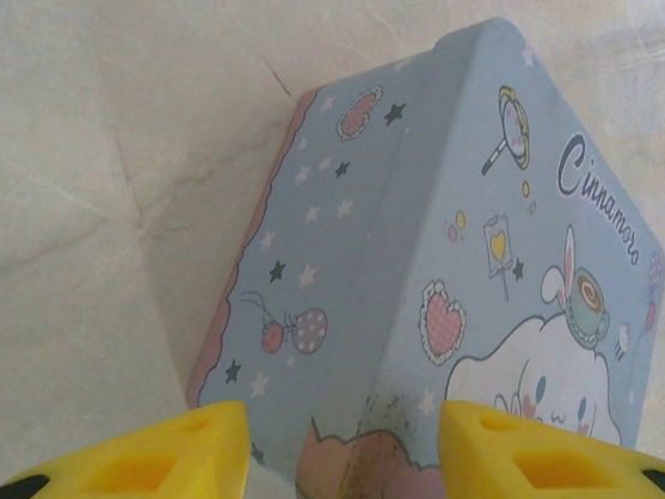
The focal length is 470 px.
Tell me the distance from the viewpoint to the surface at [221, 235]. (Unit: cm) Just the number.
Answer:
15.0
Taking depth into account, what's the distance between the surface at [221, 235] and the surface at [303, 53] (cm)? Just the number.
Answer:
7.3
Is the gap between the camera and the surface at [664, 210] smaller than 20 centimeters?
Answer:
no
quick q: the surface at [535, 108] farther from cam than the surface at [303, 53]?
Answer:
no
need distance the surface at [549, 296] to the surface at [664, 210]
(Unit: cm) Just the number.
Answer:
43.2
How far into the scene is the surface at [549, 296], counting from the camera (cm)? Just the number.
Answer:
13.4
